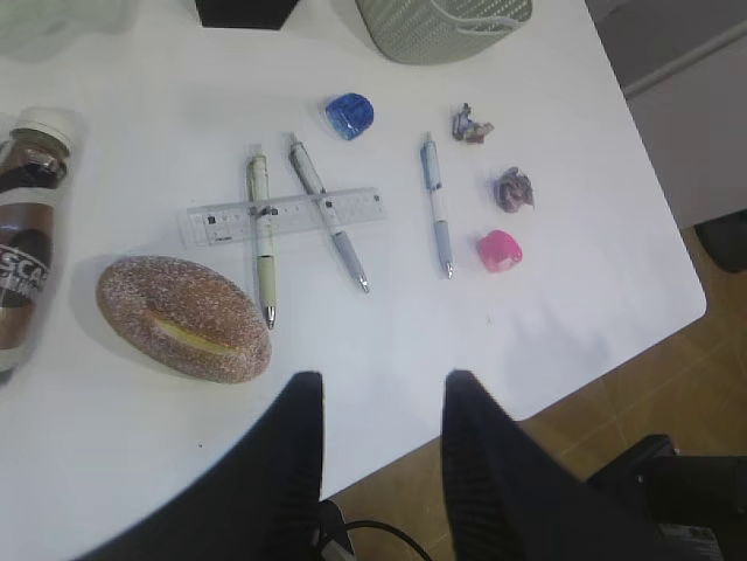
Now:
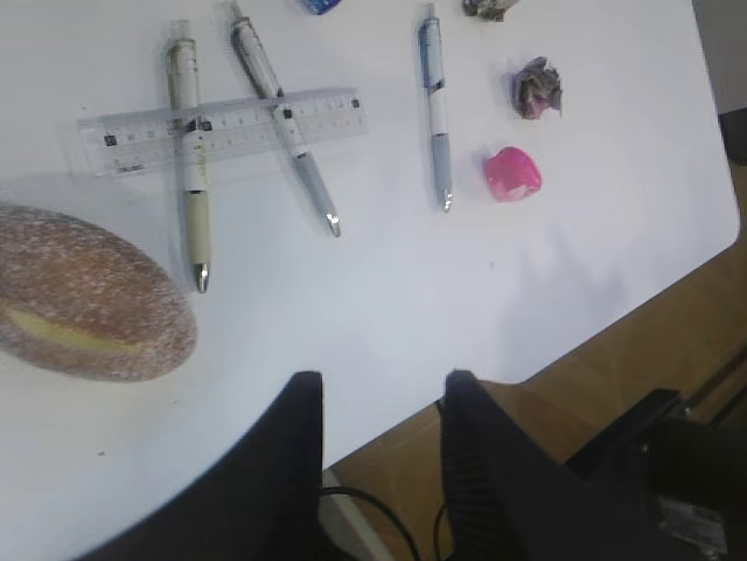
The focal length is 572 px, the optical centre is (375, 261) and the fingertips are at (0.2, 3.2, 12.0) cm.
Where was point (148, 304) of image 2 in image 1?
[244, 320]
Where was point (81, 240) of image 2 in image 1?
[204, 274]
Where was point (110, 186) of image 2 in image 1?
[209, 251]
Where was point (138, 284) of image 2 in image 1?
[238, 305]
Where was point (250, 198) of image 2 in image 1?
[303, 262]
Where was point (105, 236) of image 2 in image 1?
[217, 274]
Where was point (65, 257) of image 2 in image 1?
[195, 284]
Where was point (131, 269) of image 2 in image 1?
[234, 295]
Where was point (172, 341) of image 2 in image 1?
[256, 352]
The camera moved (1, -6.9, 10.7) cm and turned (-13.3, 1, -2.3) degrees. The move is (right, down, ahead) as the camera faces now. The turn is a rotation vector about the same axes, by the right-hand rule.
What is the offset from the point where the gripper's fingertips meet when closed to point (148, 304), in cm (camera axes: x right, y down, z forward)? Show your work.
Same point in image 1: (244, 320)
Lens distortion: small
Without the rotation = (244, 320) rotated by (13.3, -1, 2.3) degrees = (233, 181)
Disparity in y = 181 - 304 = -123 px
Pixels from centre = 181 - 261 = -80 px
Depth = (focal length · move down - pixels from centre · move ahead) / disparity = (572 · (-6.9) - (-80) · 10.7) / (-123) = (-3946.8 - (-856)) / (-123) = -3090.8 / (-123) = 25.1 cm
Right of the camera ≈ -9.8 cm
Down from the camera ≈ 1.9 cm
Offset = (right, down, depth) - fingertips = (-9.8, 1.9, 25.1) - (0.2, 3.2, 12.0) = (-10.0, -1.3, 13.1) cm
Would closing now pinch that exact spot? no
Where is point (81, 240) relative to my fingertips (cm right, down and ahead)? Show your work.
Same point in image 1: (204, 274)
Lens distortion: small
Without the rotation = (204, 274) rotated by (13.3, -1, 2.3) degrees = (191, 132)
Disparity in x = 191 - 81 = 110 px
Pixels from centre = 191 - 375 = -184 px
Depth = (focal length · move right - pixels from centre · move ahead) / disparity = (572 · 1 - (-184) · 10.7) / 110 = (572 - (-1968.8)) / 110 = 2540.8 / 110 = 23.1 cm
Right of the camera ≈ -11.7 cm
Down from the camera ≈ -0.9 cm
Offset = (right, down, depth) - fingertips = (-11.7, -0.9, 23.1) - (0.2, 3.2, 12.0) = (-11.9, -4.1, 11.1) cm
Would closing now pinch that exact spot? no
